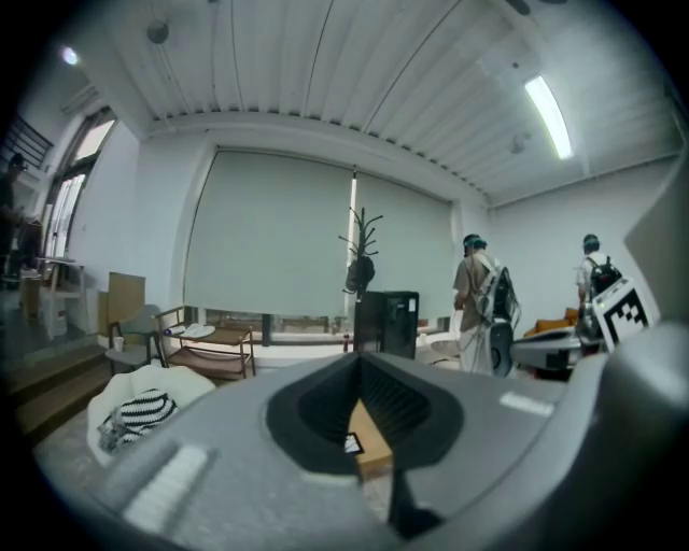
Input: Depth estimate for point x=396, y=211, please.
Output: 1.93 m.
Input: How far is point x=332, y=216 from where the picture was taken?
Output: 1.66 m.
Input: Tell me how far into the scene point x=481, y=164 sits, measured from the camera.
Output: 1.64 m.
Input: Find the distance between point x=406, y=276 and the camera.
Output: 1.93 m.
Input: camera to point x=269, y=147 distance pls
Output: 1.42 m.
